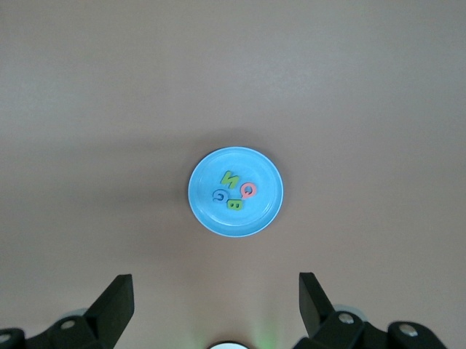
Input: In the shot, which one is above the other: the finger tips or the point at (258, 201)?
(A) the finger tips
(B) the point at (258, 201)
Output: B
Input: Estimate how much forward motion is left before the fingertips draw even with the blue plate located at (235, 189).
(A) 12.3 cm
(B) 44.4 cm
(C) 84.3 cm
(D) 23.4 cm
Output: B
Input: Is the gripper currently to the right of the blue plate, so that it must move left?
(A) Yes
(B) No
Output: B
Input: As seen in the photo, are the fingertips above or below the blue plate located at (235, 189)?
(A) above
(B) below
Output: B
